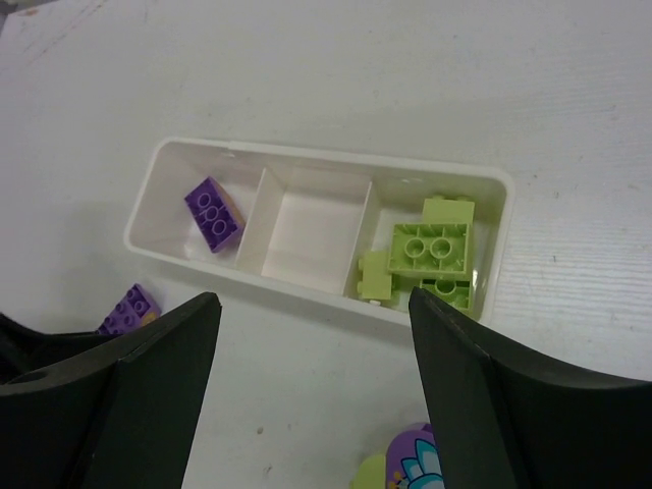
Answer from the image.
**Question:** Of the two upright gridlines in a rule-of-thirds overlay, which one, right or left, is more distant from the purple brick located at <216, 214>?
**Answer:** right

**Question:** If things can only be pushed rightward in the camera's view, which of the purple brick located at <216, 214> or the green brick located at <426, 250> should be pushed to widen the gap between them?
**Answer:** the green brick

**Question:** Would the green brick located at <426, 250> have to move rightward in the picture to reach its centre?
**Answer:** no

